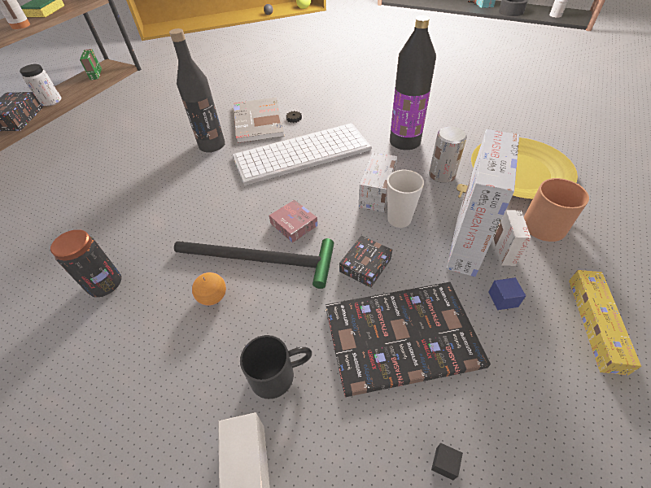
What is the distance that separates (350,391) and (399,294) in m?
0.206

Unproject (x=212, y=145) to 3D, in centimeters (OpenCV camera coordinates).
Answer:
(-31.1, -27.3, 103.7)

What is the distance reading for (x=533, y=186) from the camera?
90.3 centimetres

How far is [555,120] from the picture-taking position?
1087mm

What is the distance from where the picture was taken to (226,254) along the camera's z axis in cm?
78.2

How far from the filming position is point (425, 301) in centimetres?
69.4

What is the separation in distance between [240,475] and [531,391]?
1.499 feet

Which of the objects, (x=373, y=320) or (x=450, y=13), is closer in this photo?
(x=373, y=320)

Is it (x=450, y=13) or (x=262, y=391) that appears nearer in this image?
(x=262, y=391)

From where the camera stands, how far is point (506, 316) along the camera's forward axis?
68.5 centimetres

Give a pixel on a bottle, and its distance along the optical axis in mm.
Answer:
(412,87), 890 mm

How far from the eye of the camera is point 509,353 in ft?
2.100

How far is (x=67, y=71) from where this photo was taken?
142.8 centimetres

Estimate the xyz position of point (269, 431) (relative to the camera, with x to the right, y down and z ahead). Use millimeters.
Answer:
(-85, 287, 574)

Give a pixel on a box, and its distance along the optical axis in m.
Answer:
(376, 182), 0.833 m

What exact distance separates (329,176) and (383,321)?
1.442 feet

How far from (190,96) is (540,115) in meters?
0.984

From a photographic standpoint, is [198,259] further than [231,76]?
No

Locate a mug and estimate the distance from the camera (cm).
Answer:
(268,363), 64.0 cm

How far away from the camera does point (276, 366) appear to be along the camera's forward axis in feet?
2.089
